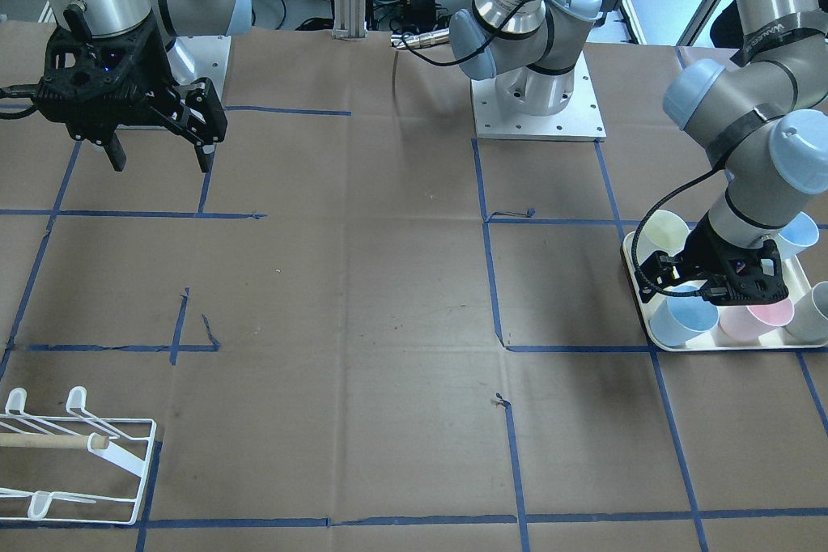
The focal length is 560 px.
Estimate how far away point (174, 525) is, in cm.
72.2
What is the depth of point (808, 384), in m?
0.86
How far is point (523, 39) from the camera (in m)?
0.89
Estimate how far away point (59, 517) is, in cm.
71.9
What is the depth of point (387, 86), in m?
1.13
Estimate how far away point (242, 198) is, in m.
0.98
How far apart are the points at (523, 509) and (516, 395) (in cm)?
15.6
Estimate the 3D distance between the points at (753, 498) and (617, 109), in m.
0.73
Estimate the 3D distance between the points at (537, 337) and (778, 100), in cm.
43.8
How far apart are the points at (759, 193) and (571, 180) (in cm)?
45.0
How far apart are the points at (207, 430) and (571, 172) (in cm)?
76.1
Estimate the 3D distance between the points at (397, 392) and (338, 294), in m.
0.18
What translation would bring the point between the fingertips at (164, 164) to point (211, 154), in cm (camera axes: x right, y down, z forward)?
5.7, -0.7, -2.0
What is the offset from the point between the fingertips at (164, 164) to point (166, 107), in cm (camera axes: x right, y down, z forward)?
3.0, -4.2, -7.2
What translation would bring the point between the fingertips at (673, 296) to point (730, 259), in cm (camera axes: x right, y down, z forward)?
-0.6, -5.3, -14.7
